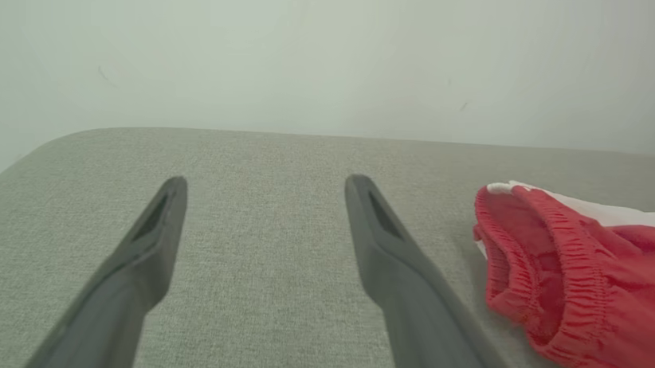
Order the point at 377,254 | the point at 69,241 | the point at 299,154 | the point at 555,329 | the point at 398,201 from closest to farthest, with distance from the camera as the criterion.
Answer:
1. the point at 377,254
2. the point at 555,329
3. the point at 69,241
4. the point at 398,201
5. the point at 299,154

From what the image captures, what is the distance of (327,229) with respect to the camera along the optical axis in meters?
0.304

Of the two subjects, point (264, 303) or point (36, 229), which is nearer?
point (264, 303)

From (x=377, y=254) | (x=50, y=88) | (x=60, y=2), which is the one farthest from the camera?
(x=50, y=88)

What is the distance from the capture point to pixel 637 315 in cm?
21.0

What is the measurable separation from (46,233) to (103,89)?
0.395m

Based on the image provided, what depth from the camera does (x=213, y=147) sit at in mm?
418

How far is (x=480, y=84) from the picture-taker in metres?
0.641

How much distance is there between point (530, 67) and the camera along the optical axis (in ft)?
2.083

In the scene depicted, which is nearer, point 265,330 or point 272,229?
point 265,330

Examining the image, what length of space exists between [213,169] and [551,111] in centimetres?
56.4

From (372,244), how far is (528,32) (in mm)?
636

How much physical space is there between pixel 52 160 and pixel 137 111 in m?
0.249

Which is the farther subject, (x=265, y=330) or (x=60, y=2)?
(x=60, y=2)

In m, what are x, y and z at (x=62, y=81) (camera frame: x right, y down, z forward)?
(-0.433, -0.170, 0.567)

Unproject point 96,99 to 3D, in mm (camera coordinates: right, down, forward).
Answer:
(-383, -141, 588)

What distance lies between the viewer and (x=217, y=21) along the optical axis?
0.555 m

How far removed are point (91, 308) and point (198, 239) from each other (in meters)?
0.224

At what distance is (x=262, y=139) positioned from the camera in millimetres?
447

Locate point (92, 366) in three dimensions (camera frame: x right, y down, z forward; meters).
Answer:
(-0.037, 0.029, 0.056)

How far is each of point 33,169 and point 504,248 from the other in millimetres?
432

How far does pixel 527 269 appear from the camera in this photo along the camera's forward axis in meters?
0.248

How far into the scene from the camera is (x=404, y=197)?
35.7cm
